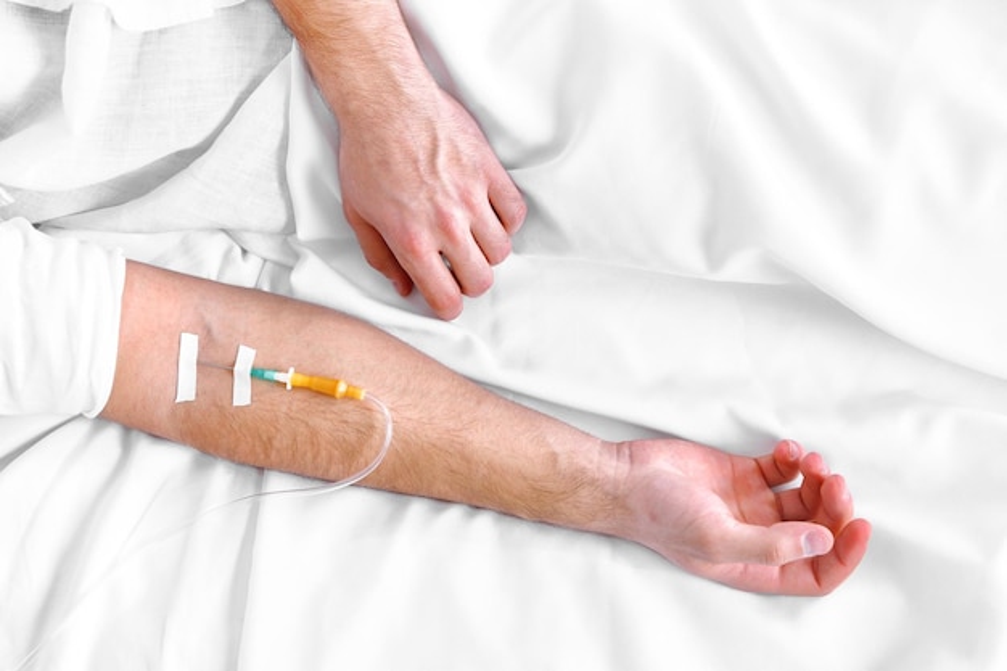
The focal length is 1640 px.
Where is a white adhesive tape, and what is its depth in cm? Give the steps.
Location: (187, 367)
Endpoints: (184, 401), (190, 333)
Apparent size = √((190 - 184)² + (401 - 333)²) = 68 px
Physical size ≈ 4.3 cm
Distance = focal length · physical size / apparent size = 1640 · 4.3 / 68 = 103.7 cm
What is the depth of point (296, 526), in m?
1.034
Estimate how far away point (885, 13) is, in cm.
100.8
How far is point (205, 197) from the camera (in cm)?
109.5
